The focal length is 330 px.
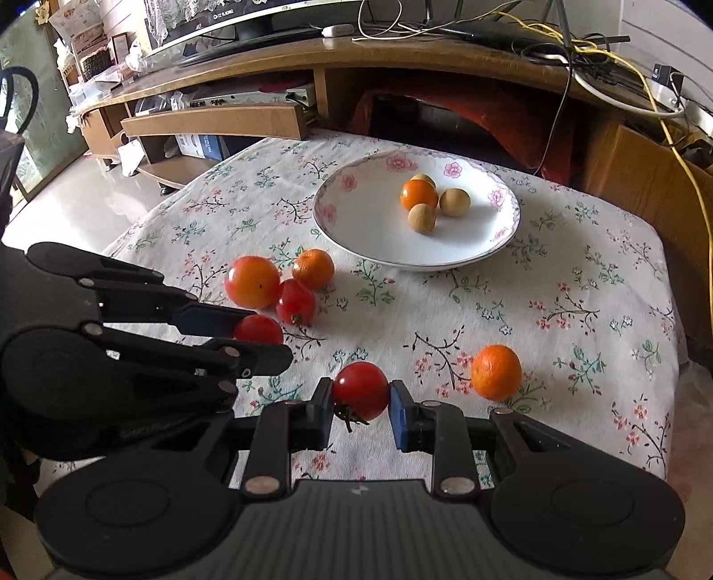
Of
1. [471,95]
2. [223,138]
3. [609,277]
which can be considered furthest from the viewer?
[223,138]

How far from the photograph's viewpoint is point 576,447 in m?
0.061

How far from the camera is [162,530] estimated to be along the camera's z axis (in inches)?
1.51

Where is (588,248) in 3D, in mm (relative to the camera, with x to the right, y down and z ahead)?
(226, -61, 267)

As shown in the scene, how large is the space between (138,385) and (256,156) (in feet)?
1.403

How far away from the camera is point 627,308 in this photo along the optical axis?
216 millimetres

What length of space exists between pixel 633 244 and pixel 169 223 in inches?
20.75

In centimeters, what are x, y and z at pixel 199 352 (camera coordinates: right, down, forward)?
(-6.3, 1.7, 11.9)

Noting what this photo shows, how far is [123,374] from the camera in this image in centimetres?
8.4

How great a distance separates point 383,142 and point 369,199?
0.544 ft

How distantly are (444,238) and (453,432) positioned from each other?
23.3 centimetres

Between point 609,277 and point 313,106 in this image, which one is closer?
point 609,277

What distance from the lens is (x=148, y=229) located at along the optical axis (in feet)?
1.090

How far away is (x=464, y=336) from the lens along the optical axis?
0.754 ft

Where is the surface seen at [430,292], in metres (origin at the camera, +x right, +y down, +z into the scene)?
(0.056, -0.014, 0.258)

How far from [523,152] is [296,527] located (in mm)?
511

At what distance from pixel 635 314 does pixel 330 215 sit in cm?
28.9

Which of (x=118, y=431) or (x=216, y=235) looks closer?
(x=118, y=431)

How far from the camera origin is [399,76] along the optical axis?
17.94 inches

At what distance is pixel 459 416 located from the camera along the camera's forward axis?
0.088 metres

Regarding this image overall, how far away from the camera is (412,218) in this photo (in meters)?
0.280

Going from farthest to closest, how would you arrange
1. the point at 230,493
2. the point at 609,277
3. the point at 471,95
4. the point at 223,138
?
the point at 223,138
the point at 471,95
the point at 609,277
the point at 230,493

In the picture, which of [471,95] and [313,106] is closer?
[471,95]
